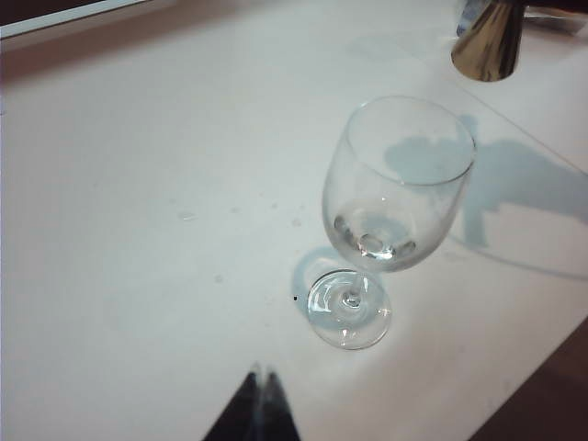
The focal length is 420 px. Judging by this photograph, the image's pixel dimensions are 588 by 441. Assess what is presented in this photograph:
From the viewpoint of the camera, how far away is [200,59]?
0.569 m

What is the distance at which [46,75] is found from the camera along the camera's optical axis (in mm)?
527

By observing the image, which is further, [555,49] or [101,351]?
[555,49]

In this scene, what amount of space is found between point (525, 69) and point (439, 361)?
475mm

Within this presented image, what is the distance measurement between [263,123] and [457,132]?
30.6 centimetres

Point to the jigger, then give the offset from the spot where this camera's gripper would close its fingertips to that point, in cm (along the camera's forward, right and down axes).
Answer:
(488,41), offset (22.1, 15.0, -17.3)

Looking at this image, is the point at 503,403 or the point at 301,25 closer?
the point at 503,403

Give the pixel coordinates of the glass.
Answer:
(396,193)

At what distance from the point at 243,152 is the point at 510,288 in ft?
1.006

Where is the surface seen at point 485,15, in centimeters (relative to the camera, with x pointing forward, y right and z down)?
(31.1, 13.6, -15.3)

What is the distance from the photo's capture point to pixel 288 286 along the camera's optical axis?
0.376 meters

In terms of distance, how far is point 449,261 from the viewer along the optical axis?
404 mm

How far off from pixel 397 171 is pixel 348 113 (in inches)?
11.15

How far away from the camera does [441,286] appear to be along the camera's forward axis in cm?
38.6

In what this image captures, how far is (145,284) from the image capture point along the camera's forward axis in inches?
14.50

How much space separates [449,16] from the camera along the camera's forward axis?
682mm

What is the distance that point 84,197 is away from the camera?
1.375 feet

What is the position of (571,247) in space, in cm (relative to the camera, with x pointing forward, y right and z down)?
(42.2, 27.2, 2.6)

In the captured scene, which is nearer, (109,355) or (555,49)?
(109,355)
